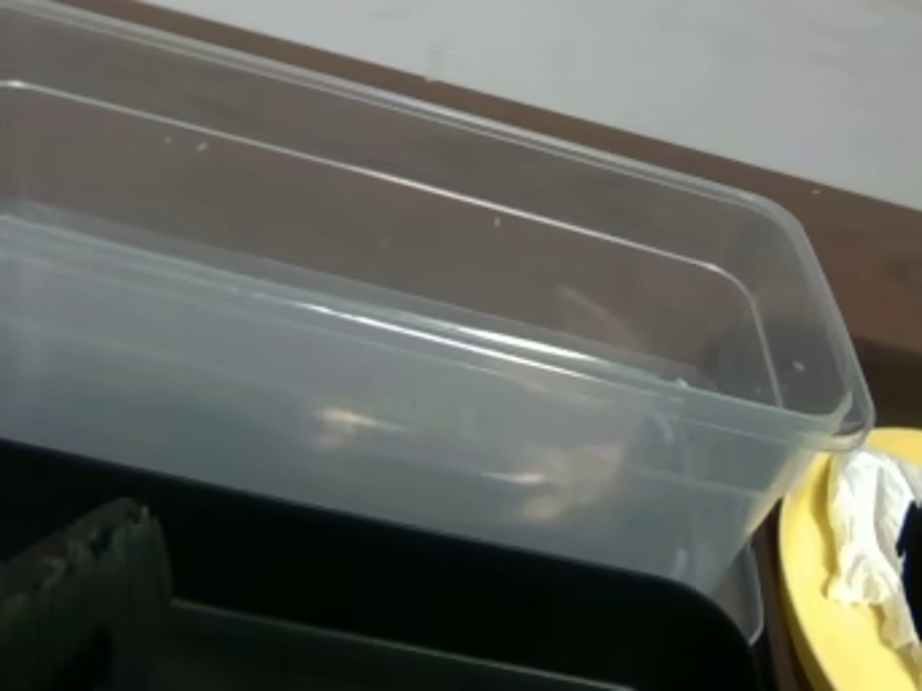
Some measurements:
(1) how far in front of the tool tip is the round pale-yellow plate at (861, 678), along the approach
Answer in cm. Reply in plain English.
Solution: Roughly 12.0cm.
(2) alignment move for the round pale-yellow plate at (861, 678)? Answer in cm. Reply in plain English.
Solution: Move 10.8cm to the right and 18.2cm down to align with the round pale-yellow plate at (861, 678).
